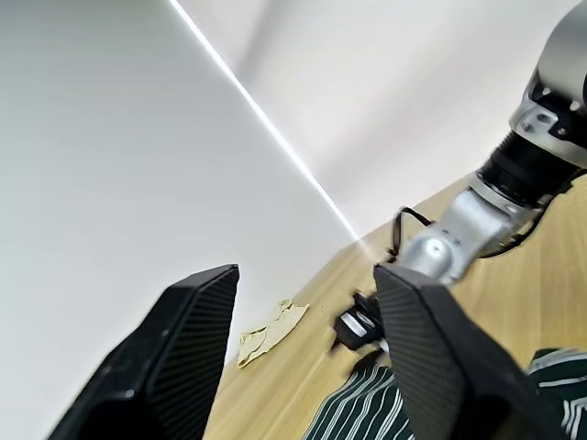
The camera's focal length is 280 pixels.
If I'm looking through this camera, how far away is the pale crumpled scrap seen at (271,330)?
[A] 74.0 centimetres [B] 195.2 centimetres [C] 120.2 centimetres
[A] 74.0 centimetres
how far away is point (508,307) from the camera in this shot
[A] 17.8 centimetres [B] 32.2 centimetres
[B] 32.2 centimetres
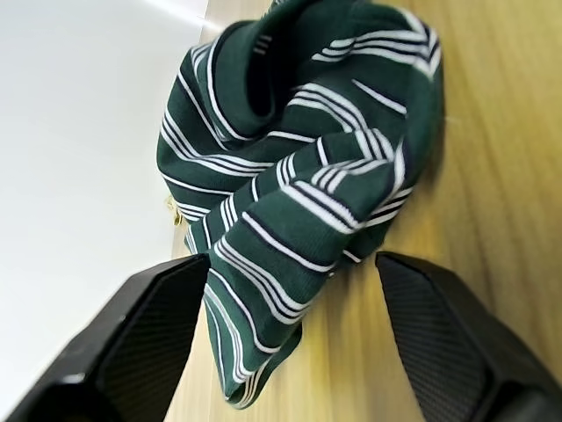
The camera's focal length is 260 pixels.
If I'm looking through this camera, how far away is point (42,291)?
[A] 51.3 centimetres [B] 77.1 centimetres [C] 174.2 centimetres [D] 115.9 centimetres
[A] 51.3 centimetres
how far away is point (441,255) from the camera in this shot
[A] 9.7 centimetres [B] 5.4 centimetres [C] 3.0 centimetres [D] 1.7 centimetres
[A] 9.7 centimetres
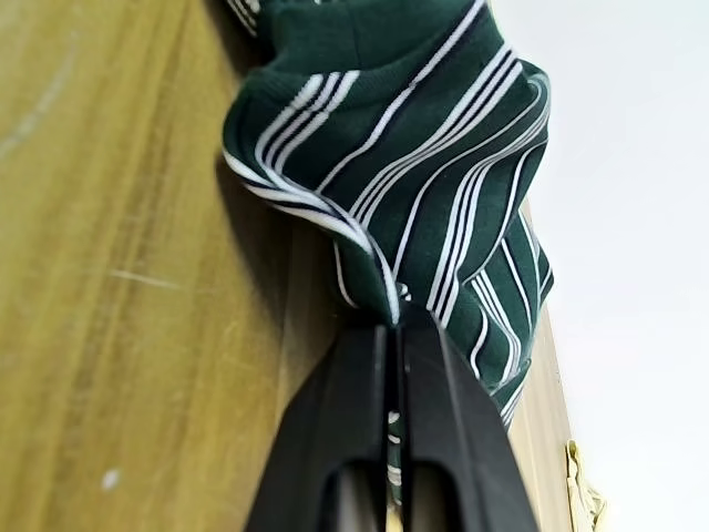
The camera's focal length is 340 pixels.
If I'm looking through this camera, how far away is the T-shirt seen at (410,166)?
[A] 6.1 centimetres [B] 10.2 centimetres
[B] 10.2 centimetres
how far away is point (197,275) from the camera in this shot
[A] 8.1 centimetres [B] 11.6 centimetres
[A] 8.1 centimetres
